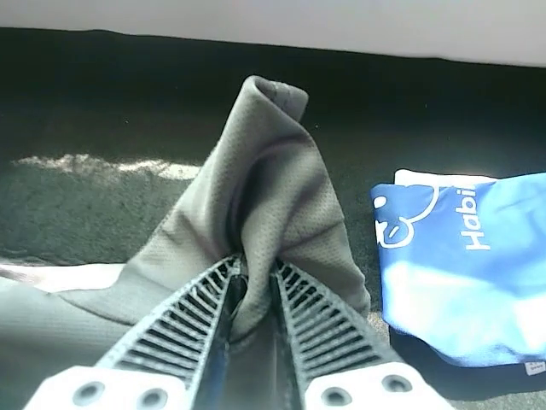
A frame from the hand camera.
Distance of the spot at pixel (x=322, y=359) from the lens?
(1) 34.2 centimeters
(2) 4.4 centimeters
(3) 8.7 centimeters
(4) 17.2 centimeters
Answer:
3
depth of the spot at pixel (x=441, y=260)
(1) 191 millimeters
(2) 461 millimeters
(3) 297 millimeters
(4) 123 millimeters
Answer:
3
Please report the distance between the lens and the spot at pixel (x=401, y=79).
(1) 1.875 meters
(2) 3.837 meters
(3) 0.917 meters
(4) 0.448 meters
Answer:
4
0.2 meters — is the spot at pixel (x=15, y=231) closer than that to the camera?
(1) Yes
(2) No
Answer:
2
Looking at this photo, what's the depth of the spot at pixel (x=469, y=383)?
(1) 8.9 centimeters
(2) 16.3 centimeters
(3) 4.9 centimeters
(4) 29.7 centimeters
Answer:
4
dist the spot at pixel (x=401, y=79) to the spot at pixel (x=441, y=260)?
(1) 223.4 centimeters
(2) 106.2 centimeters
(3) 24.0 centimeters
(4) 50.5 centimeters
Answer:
3
